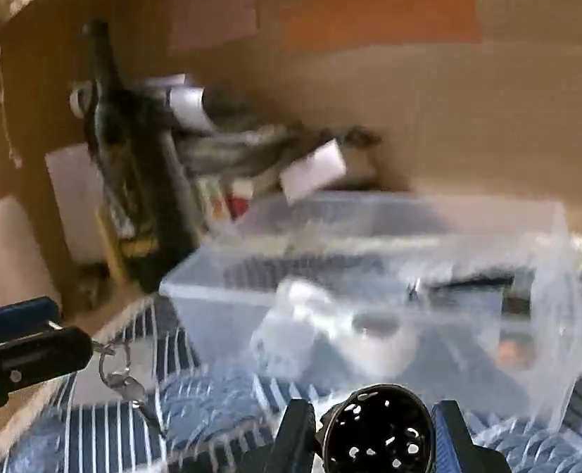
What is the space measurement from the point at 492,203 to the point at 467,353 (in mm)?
152

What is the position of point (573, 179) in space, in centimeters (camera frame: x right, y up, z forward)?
(26.1, 6.4, 34.7)

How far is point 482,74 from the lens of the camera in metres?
0.358

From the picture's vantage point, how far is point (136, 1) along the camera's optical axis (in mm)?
525

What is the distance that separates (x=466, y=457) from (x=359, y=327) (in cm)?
14.2

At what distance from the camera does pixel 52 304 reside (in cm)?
21.8

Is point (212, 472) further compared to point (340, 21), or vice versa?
point (340, 21)

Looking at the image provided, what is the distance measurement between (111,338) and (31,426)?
0.115m

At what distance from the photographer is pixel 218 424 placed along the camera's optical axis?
254 millimetres

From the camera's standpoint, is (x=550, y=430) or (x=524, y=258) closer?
(x=550, y=430)

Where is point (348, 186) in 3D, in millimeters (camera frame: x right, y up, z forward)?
(56, 51, 431)

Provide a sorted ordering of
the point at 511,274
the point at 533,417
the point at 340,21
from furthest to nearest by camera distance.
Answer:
the point at 340,21
the point at 511,274
the point at 533,417

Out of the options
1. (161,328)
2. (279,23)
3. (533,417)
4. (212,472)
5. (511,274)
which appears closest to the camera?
(533,417)

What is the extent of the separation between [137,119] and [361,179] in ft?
0.757

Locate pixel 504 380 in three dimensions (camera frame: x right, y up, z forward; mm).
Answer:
(109, -73, 195)

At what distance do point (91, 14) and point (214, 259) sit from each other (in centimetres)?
42.5

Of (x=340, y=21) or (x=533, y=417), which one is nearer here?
(x=533, y=417)

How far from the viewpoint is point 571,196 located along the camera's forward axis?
1.158 ft

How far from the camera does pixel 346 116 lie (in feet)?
1.486

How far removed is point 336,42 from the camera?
0.422 meters

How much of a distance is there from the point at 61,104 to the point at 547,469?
0.597 meters

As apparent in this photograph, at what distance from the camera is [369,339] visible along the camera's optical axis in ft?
0.734

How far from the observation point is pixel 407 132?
42.5 cm
